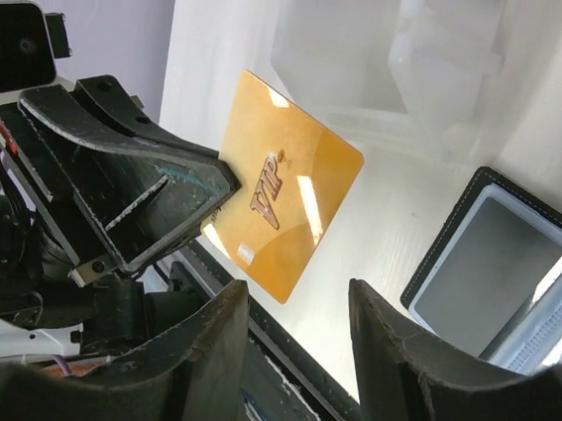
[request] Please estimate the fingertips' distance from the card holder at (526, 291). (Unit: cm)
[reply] 13.3
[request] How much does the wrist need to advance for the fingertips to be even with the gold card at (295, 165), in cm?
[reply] 3.5
